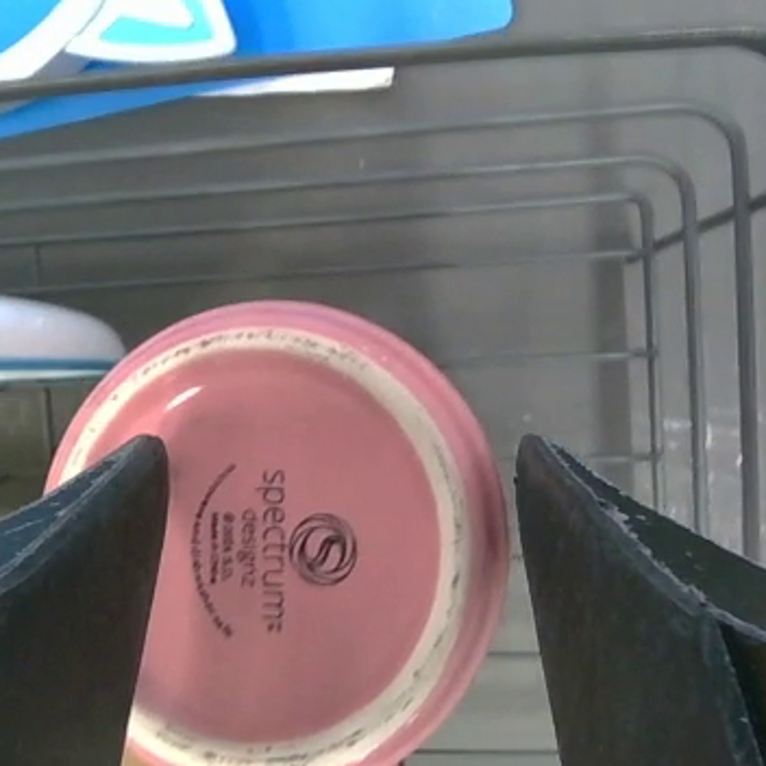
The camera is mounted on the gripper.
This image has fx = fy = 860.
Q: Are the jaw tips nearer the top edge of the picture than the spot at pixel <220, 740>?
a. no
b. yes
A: b
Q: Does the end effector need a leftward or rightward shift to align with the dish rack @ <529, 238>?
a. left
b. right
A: b
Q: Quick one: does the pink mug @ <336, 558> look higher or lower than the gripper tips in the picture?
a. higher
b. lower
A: b
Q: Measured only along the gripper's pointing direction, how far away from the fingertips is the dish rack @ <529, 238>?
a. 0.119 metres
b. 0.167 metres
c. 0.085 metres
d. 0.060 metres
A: a
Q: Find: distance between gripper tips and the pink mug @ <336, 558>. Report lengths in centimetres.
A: 1.8 centimetres
